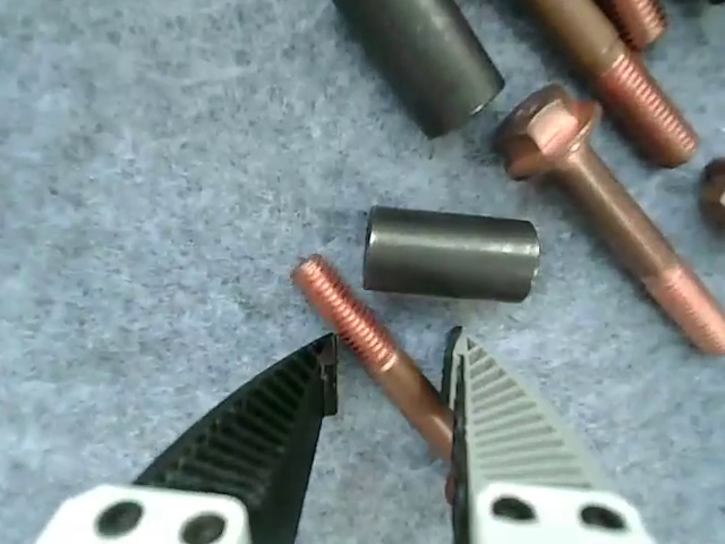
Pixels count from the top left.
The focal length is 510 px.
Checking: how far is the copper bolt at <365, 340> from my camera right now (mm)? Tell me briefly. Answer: Roughly 104 millimetres.
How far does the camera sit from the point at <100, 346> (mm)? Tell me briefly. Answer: It's 117 millimetres away.
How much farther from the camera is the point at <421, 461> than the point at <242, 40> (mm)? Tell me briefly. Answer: Roughly 28 millimetres farther from the camera.
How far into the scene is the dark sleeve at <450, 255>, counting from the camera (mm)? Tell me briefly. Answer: It's 98 millimetres away.
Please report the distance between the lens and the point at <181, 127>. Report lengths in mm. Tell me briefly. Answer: Estimated at 104 millimetres.
